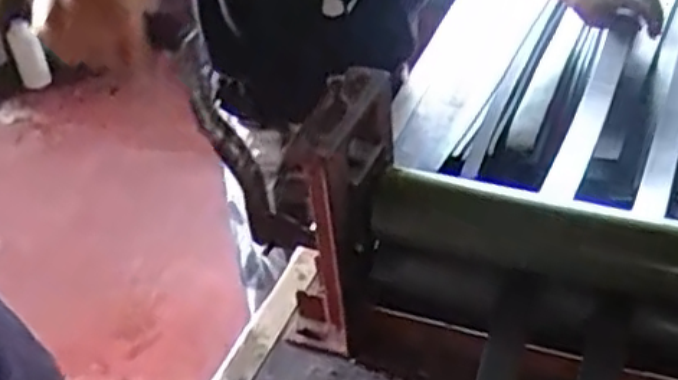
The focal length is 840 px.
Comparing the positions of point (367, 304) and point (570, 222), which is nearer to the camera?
point (570, 222)

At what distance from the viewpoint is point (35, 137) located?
2818 mm

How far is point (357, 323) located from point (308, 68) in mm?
380

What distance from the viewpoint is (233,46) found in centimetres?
109.7

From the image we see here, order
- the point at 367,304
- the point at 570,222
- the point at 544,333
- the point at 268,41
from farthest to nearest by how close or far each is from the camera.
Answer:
the point at 268,41 > the point at 367,304 > the point at 544,333 > the point at 570,222

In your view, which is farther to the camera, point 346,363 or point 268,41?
point 268,41

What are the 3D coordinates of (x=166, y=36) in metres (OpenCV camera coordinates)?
(-0.147, -0.132, 0.750)

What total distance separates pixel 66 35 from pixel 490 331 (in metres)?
0.449

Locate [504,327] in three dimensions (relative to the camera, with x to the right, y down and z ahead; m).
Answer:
(0.152, 0.127, 0.759)

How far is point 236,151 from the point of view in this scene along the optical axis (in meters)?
0.790

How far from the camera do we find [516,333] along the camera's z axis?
0.755m

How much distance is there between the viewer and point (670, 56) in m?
1.165

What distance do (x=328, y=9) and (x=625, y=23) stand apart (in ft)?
1.422

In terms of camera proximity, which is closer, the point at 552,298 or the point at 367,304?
the point at 552,298

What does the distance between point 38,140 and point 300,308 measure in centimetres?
217.9

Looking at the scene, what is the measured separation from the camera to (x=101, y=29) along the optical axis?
71.6 cm

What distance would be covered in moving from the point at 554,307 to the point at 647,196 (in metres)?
0.128

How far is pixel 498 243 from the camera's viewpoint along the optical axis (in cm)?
72.2

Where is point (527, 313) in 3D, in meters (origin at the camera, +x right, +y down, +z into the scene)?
(0.169, 0.111, 0.740)

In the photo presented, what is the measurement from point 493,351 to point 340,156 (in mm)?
236

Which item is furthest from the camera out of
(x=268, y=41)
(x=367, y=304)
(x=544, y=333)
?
(x=268, y=41)

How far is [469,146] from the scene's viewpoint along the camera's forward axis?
106.3 centimetres

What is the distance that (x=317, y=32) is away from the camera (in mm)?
1073
